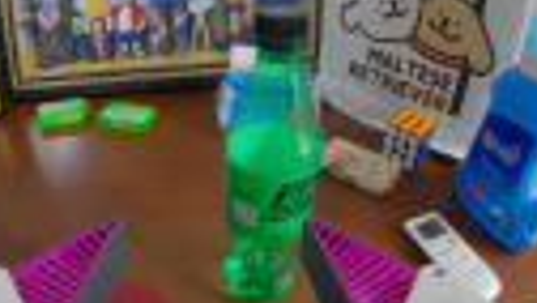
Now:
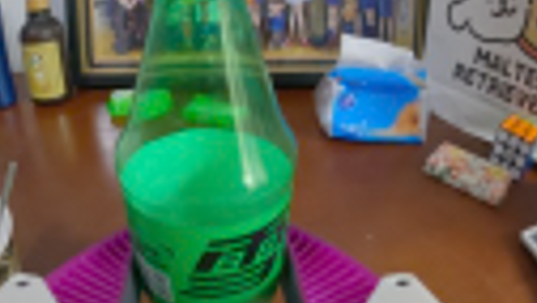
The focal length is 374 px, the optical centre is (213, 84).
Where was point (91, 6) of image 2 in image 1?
[16, 27]
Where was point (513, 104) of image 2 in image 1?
[407, 99]
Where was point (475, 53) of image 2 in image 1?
[367, 52]
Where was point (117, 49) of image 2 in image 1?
[41, 65]
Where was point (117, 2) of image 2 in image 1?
[38, 23]
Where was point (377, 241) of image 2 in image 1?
hidden
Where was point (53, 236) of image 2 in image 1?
out of view
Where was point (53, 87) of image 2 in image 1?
out of view
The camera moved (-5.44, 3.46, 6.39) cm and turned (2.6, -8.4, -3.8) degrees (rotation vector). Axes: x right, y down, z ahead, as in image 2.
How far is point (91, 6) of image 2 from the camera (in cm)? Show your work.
In image 1: (16, 27)
Lens distortion: too large to triangulate
Depth ≈ 58.1 cm
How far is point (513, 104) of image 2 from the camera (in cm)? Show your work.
In image 1: (407, 99)
Lens distortion: too large to triangulate
Depth ≈ 36.7 cm
